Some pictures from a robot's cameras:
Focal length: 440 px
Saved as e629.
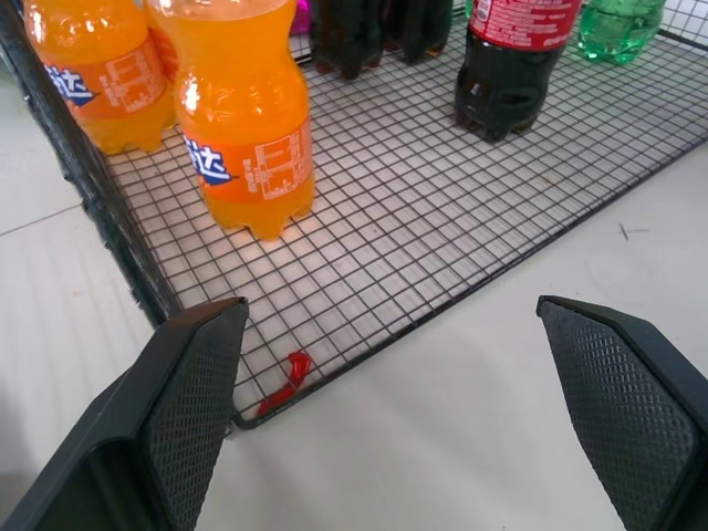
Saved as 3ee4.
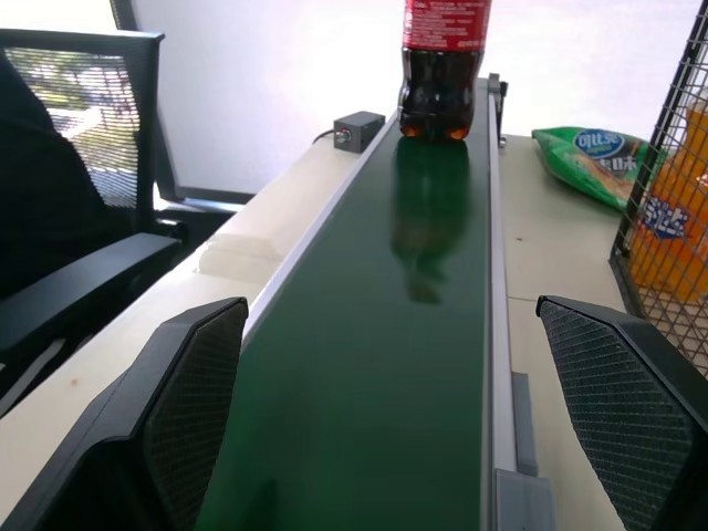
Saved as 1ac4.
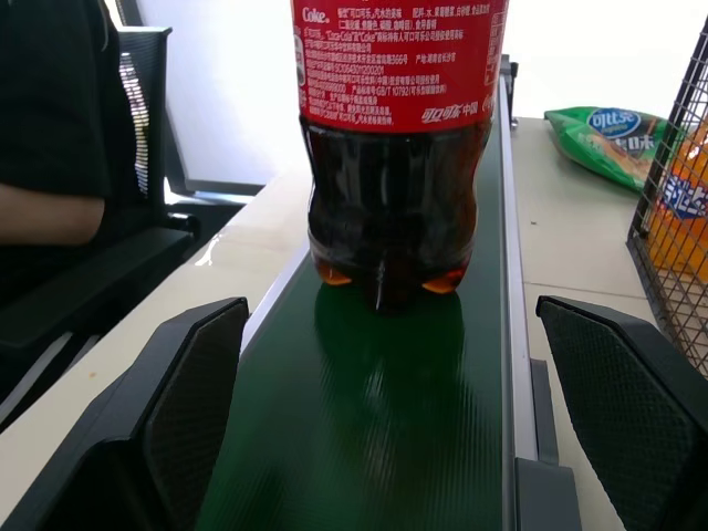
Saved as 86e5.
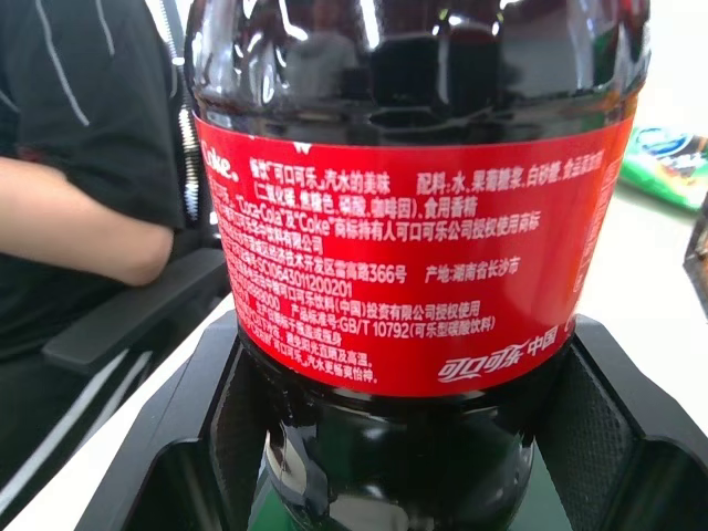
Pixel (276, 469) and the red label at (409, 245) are 5.4cm apart.
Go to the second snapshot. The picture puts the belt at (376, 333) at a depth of 15.0cm.
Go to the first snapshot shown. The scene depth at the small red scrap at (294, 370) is 19.8cm.
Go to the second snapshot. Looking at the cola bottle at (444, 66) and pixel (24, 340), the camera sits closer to the cola bottle at (444, 66).
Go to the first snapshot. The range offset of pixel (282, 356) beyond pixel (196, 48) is 3.6cm.
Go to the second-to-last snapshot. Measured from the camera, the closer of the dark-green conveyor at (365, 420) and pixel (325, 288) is the dark-green conveyor at (365, 420).
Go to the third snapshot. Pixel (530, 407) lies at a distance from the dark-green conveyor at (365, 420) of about 4.5cm.
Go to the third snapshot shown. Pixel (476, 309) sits 15.3cm from the camera.
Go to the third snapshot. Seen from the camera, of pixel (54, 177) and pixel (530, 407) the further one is pixel (54, 177).
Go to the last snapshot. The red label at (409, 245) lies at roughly 4.9cm from the camera.
